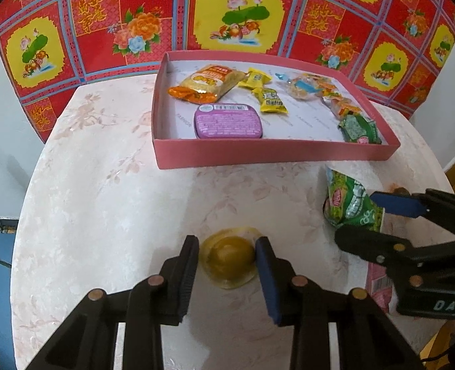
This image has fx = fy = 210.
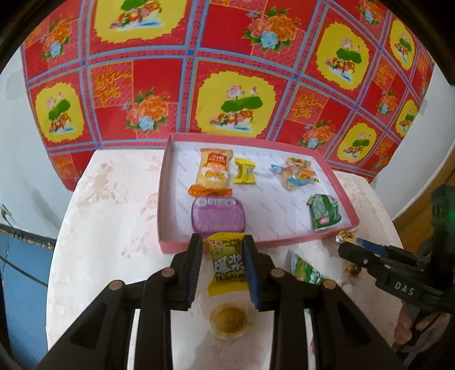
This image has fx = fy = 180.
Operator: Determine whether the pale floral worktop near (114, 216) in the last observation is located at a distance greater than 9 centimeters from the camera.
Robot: yes
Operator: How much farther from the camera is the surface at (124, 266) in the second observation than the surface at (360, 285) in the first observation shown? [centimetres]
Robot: 2.1 centimeters
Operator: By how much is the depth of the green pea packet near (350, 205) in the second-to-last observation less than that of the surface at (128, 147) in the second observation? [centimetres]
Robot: 12.4 centimeters
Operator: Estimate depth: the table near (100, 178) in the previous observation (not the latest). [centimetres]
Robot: about 14.2 centimeters
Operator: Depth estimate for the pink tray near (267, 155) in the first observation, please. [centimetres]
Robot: about 16.2 centimeters
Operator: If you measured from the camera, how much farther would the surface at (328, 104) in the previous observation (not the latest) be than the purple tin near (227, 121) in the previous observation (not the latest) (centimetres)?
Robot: about 6.9 centimeters
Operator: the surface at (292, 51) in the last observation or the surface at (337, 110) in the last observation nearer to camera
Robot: the surface at (292, 51) in the last observation
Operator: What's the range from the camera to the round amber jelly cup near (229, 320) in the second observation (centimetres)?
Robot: about 12.3 centimeters
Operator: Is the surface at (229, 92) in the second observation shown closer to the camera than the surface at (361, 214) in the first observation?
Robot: no
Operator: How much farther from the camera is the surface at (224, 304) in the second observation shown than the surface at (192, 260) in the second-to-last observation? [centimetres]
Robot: 4.1 centimeters
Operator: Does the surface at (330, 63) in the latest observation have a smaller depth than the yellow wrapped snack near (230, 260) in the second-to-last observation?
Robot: no
